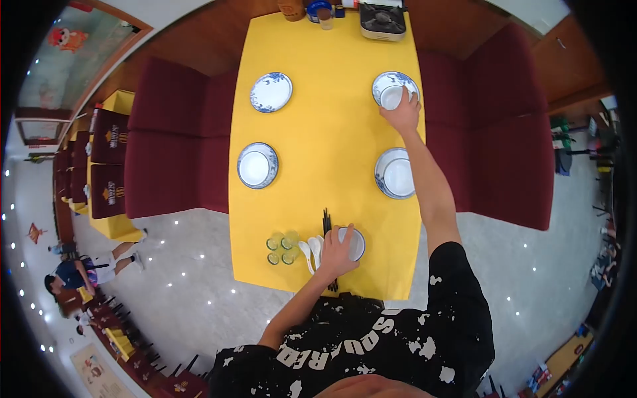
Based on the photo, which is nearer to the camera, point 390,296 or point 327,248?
point 327,248

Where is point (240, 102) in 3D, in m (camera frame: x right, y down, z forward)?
(-0.287, -0.356, 0.678)

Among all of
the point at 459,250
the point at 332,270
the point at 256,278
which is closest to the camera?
the point at 459,250

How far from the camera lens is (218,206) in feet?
3.419

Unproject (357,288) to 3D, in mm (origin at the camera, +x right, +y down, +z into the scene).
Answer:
(147, 329, 674)

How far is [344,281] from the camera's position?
0.680 m

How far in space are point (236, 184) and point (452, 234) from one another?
2.261ft

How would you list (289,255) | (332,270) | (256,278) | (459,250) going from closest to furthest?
(459,250) → (332,270) → (289,255) → (256,278)

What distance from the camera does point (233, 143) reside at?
0.700 m

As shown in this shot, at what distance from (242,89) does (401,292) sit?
960mm

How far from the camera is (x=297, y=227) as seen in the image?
0.685 meters

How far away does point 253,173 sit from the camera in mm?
650

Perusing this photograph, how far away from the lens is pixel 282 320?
428 mm

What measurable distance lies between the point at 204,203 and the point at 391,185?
97.6cm

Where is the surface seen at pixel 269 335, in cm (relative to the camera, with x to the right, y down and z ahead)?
(-11.1, 32.6, 39.4)

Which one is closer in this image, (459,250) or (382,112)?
(459,250)

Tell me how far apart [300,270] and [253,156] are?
0.424 meters

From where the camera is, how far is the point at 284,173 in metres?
0.681

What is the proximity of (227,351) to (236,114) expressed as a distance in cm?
75.4

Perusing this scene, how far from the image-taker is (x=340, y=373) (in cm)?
17.8

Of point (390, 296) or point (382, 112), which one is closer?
point (382, 112)

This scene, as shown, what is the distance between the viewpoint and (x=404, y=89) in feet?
1.615

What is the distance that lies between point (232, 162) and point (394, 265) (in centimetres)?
68.9
